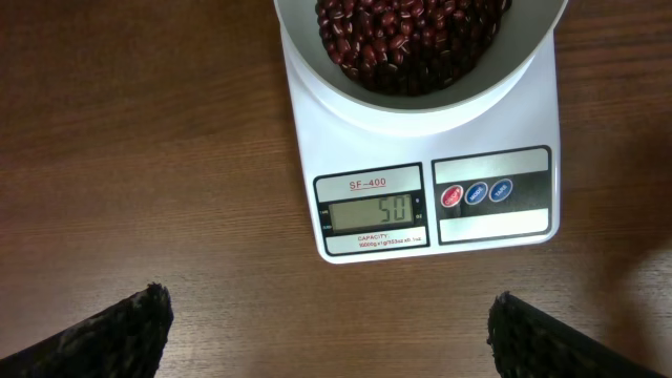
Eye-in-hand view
Query: In normalised coordinates running from -1 at the left edge to +1 at the right edge, is the white bowl near (494, 78)'s horizontal coordinate positive or negative? Return JSON.
Result: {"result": "positive"}
Query: If this photo were rotated a quarter turn anticlockwise, which part would the white bowl near (494, 78) end up in, bottom or top? Return JSON.
Result: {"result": "top"}
Query: To slide the small white rectangular digital scale near (446, 192) to the nearest side edge of the photo, which way should it move, right or left? Return JSON.
Result: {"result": "right"}
